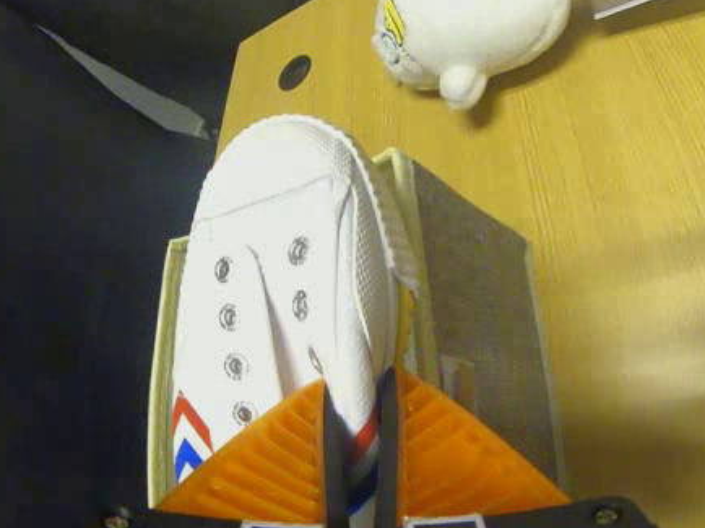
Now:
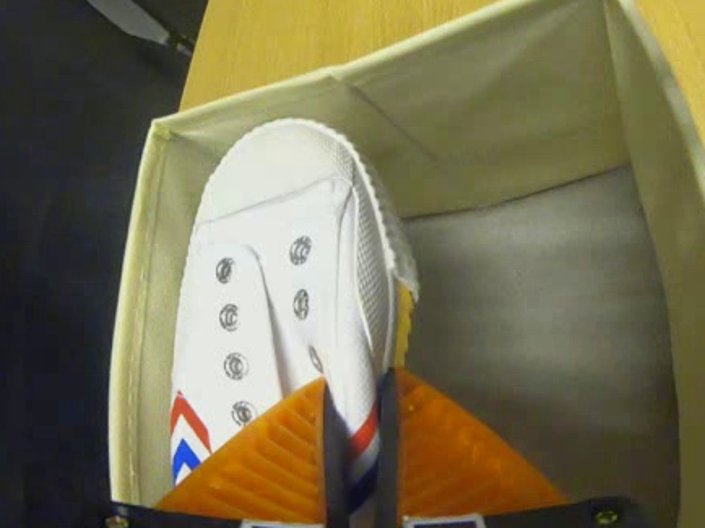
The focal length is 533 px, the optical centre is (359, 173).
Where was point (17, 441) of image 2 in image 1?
[82, 477]
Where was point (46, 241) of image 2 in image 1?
[106, 310]
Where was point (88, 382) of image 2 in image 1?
[146, 429]
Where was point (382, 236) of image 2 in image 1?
moved
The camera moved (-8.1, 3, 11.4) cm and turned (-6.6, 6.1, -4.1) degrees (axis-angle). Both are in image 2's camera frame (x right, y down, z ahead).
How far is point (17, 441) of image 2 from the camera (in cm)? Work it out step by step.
Match in image 1: (82, 477)
Lens distortion: too large to triangulate
Depth ≈ 54.0 cm
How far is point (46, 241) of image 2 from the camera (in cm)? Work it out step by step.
Match in image 1: (106, 310)
Lens distortion: too large to triangulate
Depth ≈ 69.8 cm
